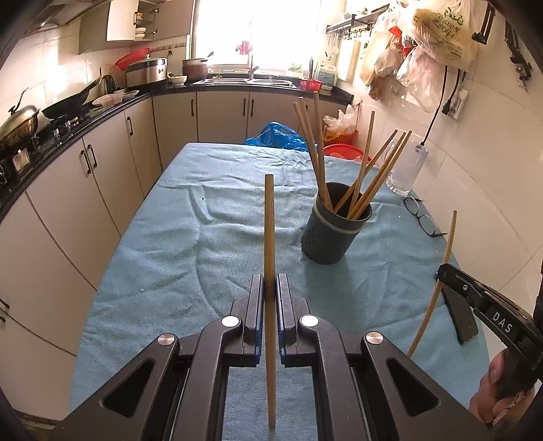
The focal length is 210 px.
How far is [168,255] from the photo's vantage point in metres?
0.283

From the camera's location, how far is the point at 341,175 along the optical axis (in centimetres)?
52.2

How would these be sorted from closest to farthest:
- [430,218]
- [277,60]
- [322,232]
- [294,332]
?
[294,332] → [322,232] → [430,218] → [277,60]

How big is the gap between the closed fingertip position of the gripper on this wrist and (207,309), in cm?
15.0

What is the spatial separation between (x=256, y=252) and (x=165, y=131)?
4.897 ft

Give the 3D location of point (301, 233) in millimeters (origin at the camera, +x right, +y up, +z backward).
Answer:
(52, -13, -348)

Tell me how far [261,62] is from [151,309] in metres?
2.016

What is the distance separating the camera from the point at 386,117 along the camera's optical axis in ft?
2.724

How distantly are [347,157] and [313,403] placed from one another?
101.3cm

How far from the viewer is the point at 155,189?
38.8cm

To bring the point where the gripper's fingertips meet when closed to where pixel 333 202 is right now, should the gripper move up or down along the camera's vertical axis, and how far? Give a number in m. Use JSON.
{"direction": "up", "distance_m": 0.069}

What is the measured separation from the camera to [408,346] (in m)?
0.216

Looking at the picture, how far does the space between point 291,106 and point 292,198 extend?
1.138 meters

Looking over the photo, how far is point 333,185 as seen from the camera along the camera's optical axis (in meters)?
0.290

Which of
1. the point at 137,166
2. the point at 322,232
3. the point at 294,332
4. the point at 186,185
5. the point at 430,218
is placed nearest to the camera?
the point at 294,332

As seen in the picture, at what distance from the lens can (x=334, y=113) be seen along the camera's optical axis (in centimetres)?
127.2

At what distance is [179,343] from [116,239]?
1.299 meters

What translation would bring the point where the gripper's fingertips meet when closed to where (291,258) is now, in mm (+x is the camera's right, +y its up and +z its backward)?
(32, -14, -181)

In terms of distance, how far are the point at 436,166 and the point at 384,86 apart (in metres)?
0.541

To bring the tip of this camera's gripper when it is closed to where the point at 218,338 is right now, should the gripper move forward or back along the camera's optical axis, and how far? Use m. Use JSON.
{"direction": "back", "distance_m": 0.066}

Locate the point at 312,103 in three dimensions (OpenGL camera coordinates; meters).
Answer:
(0.293, 0.842, -1.237)

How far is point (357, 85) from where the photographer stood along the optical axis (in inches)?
42.63

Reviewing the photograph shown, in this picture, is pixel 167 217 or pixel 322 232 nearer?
pixel 322 232

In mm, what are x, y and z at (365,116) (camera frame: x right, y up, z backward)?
(571, 655, -1029)

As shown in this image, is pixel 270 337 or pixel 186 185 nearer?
pixel 270 337

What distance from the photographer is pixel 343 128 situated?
1112 millimetres

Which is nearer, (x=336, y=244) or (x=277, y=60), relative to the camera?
(x=336, y=244)
